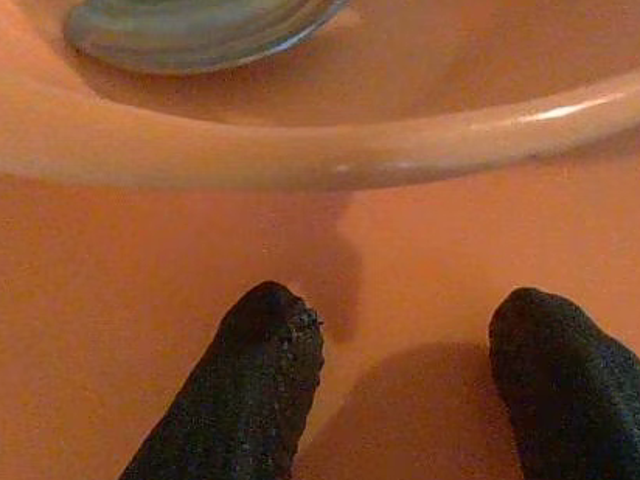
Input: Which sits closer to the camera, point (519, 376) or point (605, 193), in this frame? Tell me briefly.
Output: Point (519, 376), by the look of it.
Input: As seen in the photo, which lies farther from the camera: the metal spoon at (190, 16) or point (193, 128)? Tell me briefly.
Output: Farther: the metal spoon at (190, 16)
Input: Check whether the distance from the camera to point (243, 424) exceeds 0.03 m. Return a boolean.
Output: true
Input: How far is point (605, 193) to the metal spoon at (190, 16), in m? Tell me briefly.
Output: About 0.084 m.
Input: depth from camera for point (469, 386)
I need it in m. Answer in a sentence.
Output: The camera is 0.101 m from point (469, 386).
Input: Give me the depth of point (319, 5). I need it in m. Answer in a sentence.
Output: Its depth is about 0.117 m.
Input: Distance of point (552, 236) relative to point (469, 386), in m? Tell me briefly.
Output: 0.035 m or so.
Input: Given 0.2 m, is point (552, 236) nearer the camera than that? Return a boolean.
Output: true
